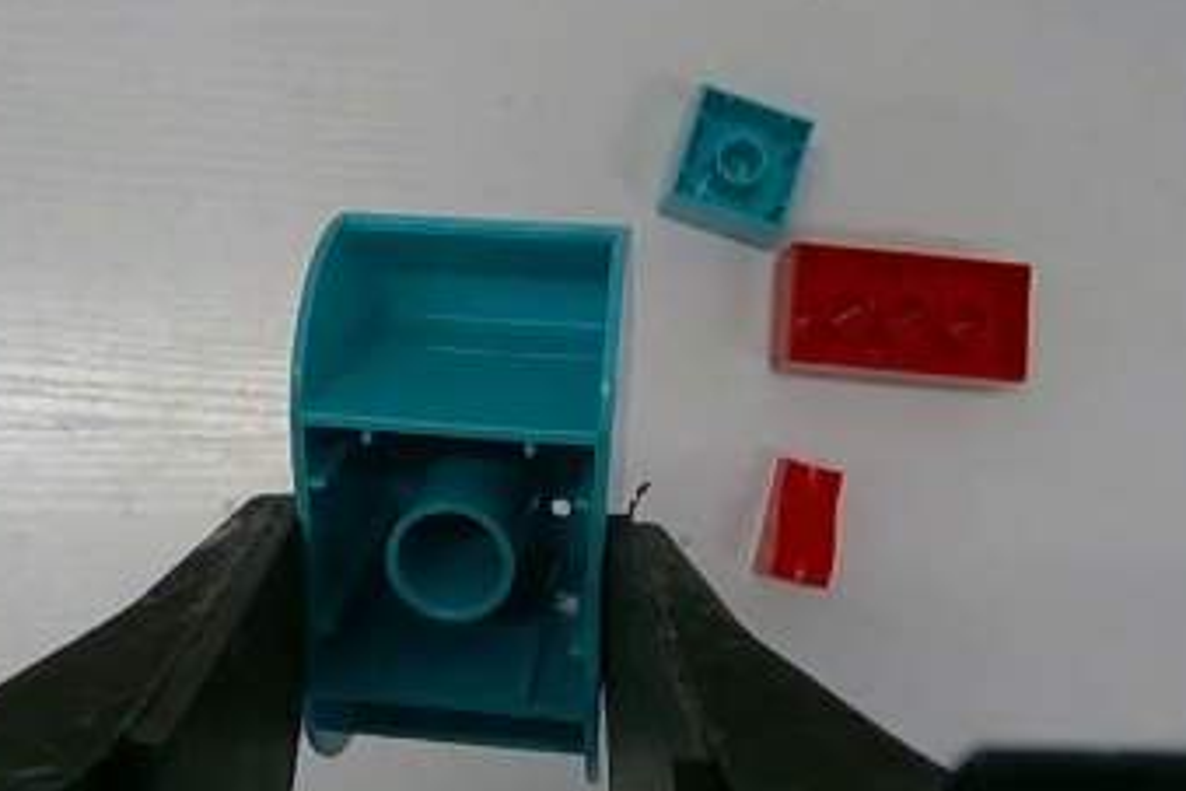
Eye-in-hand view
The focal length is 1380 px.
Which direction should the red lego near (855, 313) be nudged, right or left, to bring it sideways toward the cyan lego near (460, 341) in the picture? Left
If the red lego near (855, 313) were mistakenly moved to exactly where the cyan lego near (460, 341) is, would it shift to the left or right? Left
